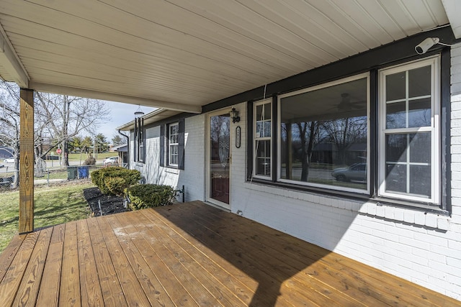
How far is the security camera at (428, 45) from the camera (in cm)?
186.1
